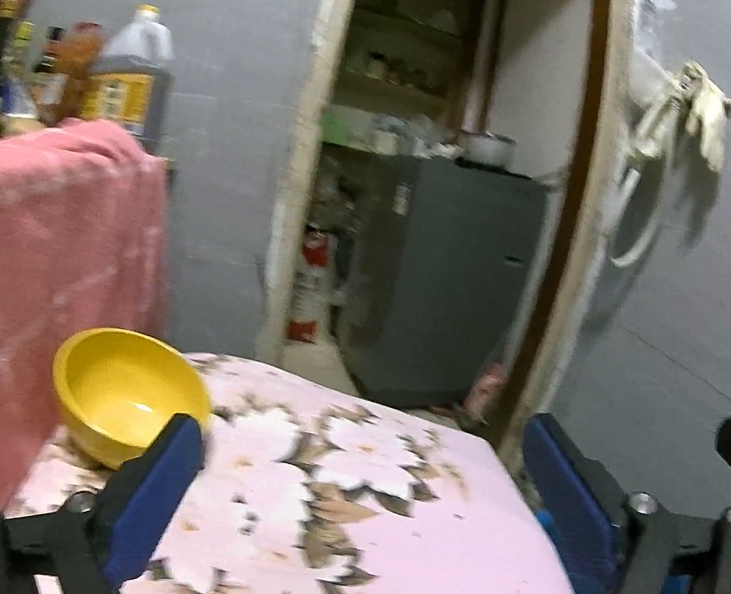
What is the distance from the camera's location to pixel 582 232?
2.914 feet

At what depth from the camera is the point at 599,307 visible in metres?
0.92

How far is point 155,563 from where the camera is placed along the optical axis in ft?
0.65

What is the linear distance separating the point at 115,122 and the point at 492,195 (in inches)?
41.27

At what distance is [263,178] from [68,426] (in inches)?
21.84

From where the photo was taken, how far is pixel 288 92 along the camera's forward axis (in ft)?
2.11

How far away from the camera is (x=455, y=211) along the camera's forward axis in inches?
45.67

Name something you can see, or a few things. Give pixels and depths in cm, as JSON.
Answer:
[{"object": "yellow bowl", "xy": [131, 391], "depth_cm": 32.9}]

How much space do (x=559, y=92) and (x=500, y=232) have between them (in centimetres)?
61.7

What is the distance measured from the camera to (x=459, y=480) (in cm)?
37.2

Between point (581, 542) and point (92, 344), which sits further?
point (92, 344)

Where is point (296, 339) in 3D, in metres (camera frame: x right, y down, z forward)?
(-0.302, 0.183, 1.723)

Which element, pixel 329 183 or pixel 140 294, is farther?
pixel 329 183

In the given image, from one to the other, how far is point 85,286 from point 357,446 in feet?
1.04

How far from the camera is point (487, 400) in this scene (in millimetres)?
1297

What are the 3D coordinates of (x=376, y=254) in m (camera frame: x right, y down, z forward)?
(0.037, -0.145, 1.381)

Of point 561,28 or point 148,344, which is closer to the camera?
point 148,344

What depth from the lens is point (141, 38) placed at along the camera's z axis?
441mm
